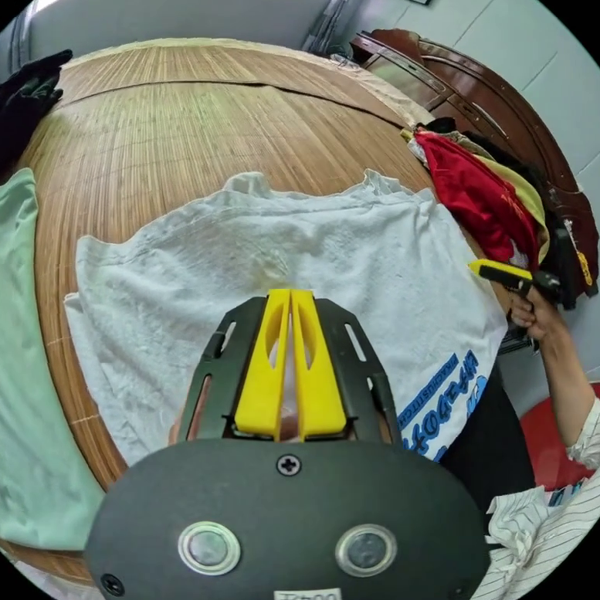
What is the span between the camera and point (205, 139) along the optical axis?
282 millimetres

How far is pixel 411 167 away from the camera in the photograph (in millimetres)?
564

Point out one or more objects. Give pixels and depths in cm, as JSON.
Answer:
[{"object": "bamboo mat table", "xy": [169, 120], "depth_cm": 27.2}, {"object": "white t-shirt", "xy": [286, 259], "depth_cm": 23.6}]

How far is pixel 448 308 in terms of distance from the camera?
1.100 ft

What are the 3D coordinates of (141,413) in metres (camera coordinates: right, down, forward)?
(-0.120, 0.088, 0.126)

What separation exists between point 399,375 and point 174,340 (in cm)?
25.6

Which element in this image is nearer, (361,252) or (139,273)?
(139,273)

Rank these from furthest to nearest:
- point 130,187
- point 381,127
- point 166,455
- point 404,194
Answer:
point 381,127
point 404,194
point 130,187
point 166,455

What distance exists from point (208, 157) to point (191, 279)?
0.713ft

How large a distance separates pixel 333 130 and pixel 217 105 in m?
0.29

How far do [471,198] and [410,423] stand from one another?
686 millimetres

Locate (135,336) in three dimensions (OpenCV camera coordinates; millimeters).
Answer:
(-134, 31, 147)

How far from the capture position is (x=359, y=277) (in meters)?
0.28

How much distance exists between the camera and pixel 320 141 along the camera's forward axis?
15.78 inches

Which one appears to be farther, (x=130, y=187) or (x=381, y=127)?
(x=381, y=127)

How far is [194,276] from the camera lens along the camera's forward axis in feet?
0.61

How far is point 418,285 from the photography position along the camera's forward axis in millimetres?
325

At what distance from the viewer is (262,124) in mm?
353
